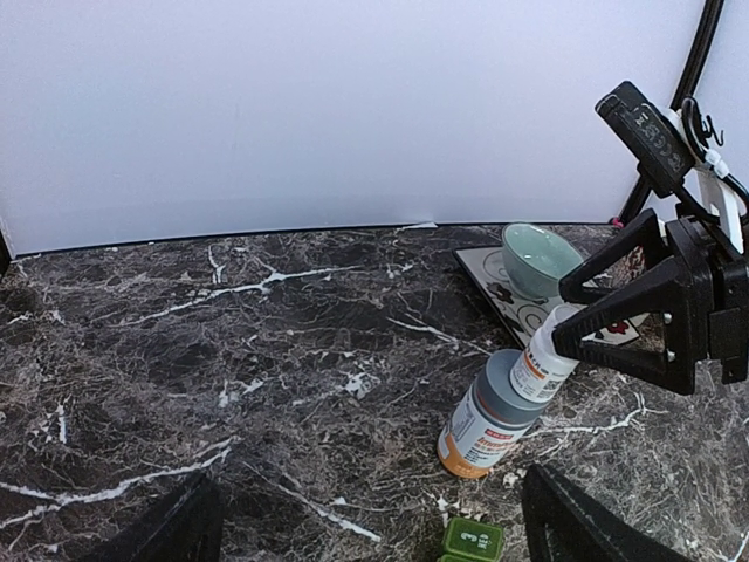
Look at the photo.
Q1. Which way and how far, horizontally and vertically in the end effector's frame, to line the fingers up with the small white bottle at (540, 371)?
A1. right 9.9 centimetres / down 4.7 centimetres

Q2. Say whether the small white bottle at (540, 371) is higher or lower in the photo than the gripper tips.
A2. higher

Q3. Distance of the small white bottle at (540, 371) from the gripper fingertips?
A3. about 15.7 centimetres

